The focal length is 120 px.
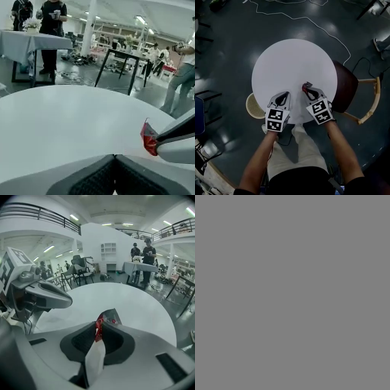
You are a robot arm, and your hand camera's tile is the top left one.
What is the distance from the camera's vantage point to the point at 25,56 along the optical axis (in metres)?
1.26

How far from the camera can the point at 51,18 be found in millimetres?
1856

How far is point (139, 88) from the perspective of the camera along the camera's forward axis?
2.90m

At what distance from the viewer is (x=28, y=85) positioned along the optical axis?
186.8 centimetres

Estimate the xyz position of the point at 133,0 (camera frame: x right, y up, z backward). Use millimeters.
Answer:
(1133, 3282, -3382)

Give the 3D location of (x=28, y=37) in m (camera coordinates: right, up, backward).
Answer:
(-0.763, 0.641, -1.189)

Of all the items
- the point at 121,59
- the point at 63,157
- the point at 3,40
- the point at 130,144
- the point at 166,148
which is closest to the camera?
the point at 166,148

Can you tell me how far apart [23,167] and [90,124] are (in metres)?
0.15

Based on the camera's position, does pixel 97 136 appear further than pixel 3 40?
No

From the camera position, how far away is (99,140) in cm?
22.5

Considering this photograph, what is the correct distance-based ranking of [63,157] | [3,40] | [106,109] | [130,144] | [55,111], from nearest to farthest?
1. [63,157]
2. [130,144]
3. [55,111]
4. [106,109]
5. [3,40]

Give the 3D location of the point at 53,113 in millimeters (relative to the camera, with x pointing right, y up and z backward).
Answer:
(-96, -35, -264)

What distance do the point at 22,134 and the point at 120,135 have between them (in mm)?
183

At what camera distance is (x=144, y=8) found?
3.79m

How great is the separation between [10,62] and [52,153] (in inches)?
136.36

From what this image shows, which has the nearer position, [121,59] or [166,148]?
[166,148]

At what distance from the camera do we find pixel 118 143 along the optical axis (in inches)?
8.86

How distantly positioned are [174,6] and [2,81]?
15.419 feet

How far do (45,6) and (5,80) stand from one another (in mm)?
1412

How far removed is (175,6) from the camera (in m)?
2.76

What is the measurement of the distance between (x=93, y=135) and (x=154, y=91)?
311.6 centimetres

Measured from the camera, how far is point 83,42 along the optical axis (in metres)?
4.69
